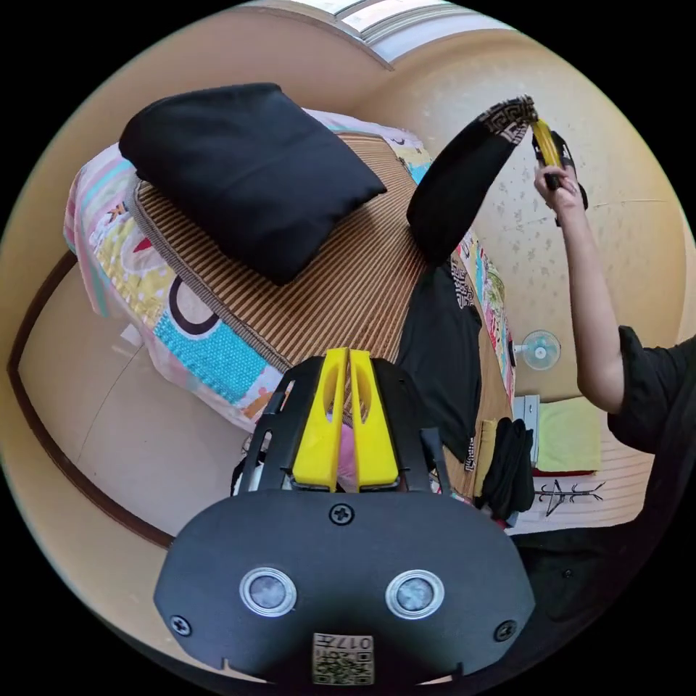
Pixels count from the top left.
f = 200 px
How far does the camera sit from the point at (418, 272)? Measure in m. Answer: 0.516 metres.
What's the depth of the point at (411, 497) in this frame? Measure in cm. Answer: 5.0 centimetres.
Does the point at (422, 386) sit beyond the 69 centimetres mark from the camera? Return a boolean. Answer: False
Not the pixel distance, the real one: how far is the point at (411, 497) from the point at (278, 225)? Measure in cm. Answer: 21.9 centimetres.
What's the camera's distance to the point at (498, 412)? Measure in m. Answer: 1.076 metres.
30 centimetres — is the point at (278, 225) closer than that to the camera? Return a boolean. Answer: True
